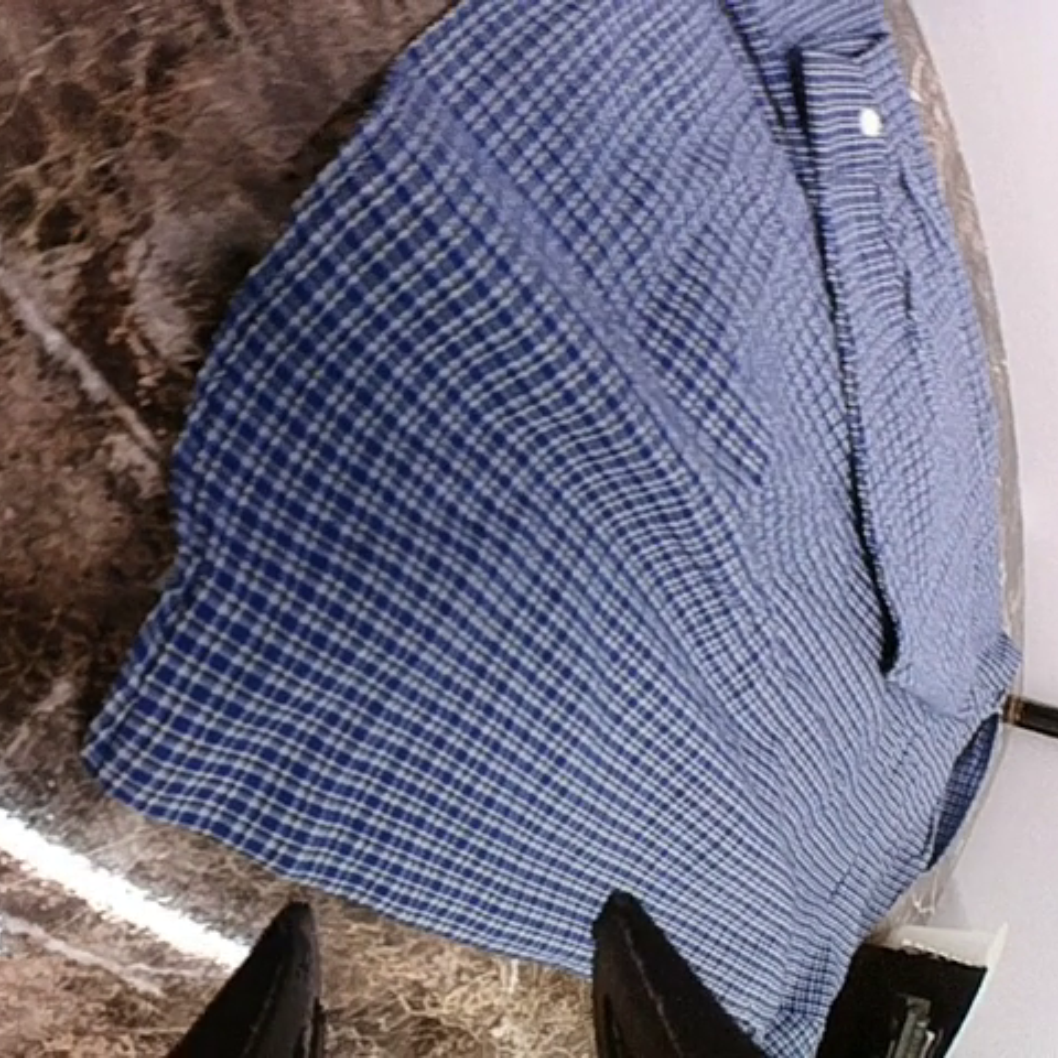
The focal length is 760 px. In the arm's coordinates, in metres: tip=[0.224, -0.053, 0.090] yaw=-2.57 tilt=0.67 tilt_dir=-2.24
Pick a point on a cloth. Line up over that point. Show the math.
Cloth: pixel (585, 583)
Where the gripper would land: (241, 733)
Offset right in the picture ≈ 0.098 m
Offset up in the picture ≈ 0.015 m
Picture right, in the arm's axes = (cos(yaw), sin(yaw)) = (cos(-2.57), sin(-2.57)) = (-0.841, -0.541)
Picture up, in the arm's axes = (-sin(yaw), cos(yaw)) = (0.541, -0.841)
Move = offset right × picture right + offset up × picture up = 0.098 × (-0.841, -0.541) + 0.015 × (0.541, -0.841) = (-0.074, -0.066) m
Target = tip + move = (0.224, -0.053) + (-0.074, -0.066) = (0.150, -0.119) m
Distance to move = √((-0.074)² + (-0.066)²) = 0.099 m
Already lined up (within 0.02 m)? 0.099 ≥ 0.02, so no
